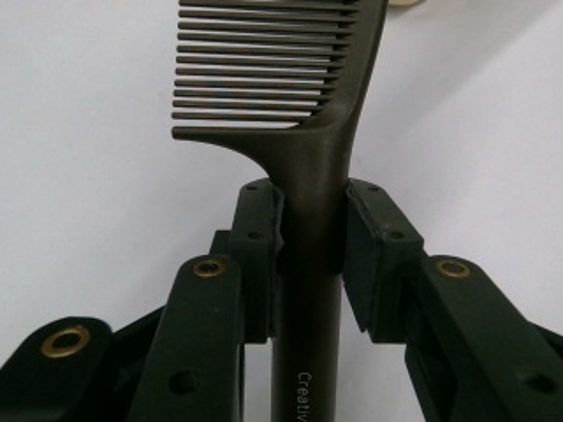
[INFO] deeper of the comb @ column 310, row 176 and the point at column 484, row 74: The point at column 484, row 74
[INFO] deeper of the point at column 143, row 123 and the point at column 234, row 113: The point at column 143, row 123
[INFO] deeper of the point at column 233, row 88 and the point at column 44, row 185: The point at column 44, row 185
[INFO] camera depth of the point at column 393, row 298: 80 mm
